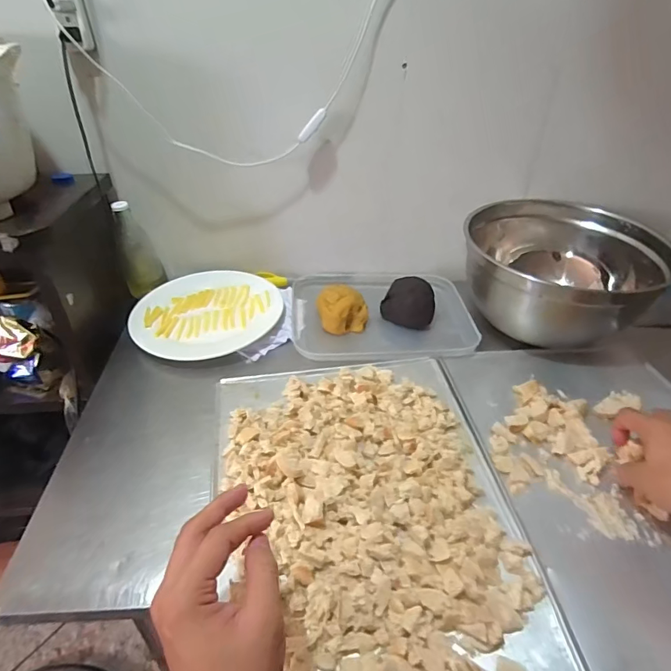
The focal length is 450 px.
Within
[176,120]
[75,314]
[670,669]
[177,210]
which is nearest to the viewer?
[670,669]

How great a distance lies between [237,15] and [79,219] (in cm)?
39.2

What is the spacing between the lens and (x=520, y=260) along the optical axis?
842mm

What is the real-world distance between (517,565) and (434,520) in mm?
89

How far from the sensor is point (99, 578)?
16.77 inches

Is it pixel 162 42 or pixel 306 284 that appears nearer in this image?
pixel 162 42

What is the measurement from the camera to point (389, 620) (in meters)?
0.400

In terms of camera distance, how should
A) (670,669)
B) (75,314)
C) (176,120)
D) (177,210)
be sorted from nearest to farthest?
1. (670,669)
2. (75,314)
3. (176,120)
4. (177,210)

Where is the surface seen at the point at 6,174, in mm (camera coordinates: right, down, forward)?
(-405, -197, 543)

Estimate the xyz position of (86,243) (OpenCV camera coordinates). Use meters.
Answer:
(-0.382, -0.139, 0.679)

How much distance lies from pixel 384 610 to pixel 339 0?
2.674ft

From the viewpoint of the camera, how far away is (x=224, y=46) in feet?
2.315

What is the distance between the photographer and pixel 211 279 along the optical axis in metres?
0.852

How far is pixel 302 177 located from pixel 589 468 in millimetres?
620

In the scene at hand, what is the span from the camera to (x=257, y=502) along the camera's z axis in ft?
1.557

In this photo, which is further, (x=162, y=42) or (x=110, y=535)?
(x=162, y=42)

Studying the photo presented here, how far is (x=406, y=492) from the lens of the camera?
1.604 ft

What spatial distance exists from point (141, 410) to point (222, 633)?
396 millimetres

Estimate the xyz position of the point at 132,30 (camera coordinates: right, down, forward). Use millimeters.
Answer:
(-299, -447, 661)

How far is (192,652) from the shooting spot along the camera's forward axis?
0.266 m

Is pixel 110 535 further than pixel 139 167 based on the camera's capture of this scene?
No

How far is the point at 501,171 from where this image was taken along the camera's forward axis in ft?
2.735

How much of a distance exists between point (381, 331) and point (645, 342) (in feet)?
1.422
